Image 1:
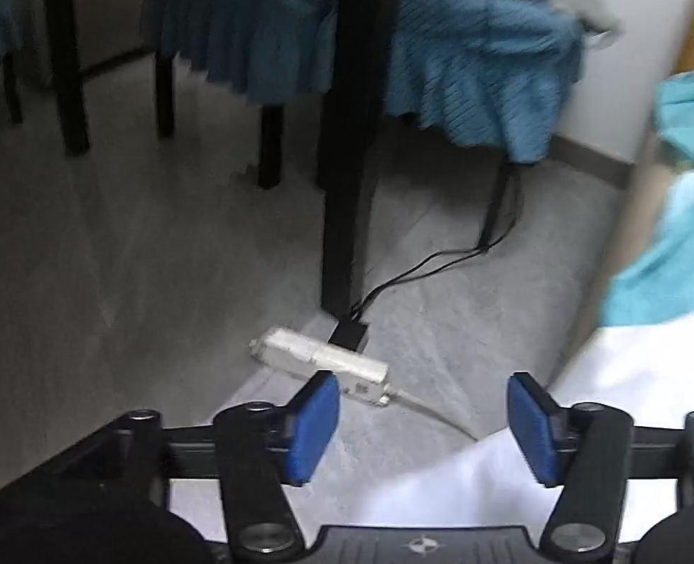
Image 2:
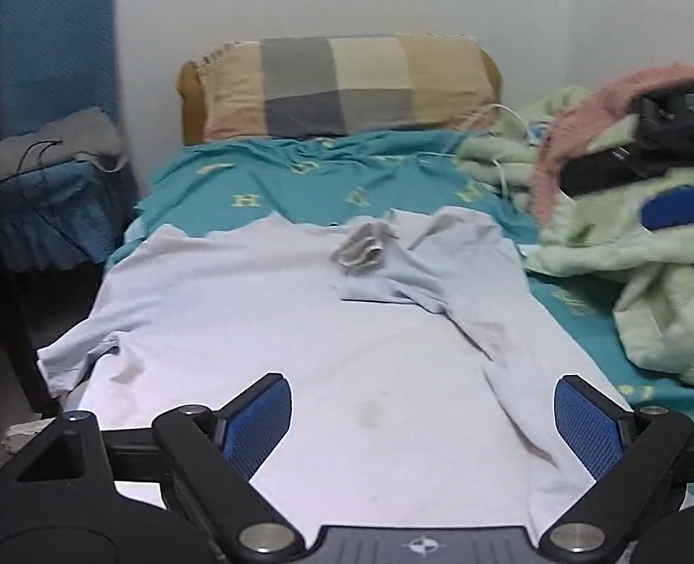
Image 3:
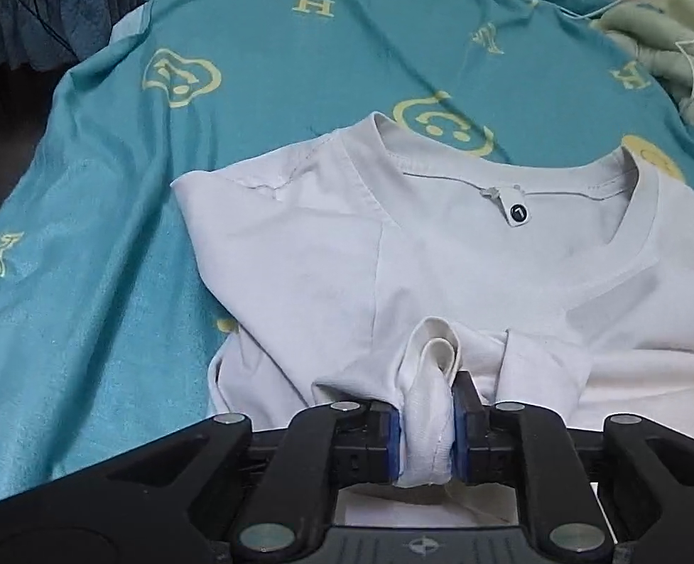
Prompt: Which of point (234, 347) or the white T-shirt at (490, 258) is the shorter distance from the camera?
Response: point (234, 347)

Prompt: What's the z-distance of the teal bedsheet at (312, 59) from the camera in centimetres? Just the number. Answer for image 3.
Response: 39.4

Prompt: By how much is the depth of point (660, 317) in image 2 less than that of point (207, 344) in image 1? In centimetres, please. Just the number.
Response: 24.9

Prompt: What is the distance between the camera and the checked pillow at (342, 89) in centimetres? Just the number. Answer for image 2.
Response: 112.2

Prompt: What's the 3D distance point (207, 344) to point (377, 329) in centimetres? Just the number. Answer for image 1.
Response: 24.5

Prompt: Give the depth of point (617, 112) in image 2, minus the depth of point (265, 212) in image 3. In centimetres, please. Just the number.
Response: 46.3

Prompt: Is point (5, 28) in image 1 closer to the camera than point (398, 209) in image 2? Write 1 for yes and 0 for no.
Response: 0

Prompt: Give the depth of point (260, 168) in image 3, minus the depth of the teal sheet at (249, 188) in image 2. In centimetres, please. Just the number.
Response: -59.6

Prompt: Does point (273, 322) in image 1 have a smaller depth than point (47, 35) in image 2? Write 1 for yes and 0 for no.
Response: 1

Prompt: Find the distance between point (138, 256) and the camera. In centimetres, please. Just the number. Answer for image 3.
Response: 23.4

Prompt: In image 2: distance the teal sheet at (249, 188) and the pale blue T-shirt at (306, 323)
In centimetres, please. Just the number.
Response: 42.0

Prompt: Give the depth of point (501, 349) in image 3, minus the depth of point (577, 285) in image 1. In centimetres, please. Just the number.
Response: -67.6

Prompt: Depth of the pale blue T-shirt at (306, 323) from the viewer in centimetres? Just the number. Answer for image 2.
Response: 51.5

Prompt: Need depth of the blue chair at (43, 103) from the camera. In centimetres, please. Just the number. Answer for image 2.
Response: 123.7

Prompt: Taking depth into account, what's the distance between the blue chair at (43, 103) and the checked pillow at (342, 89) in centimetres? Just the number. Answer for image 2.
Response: 85.2

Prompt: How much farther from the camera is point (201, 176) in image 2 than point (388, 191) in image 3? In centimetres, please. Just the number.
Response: 66.6

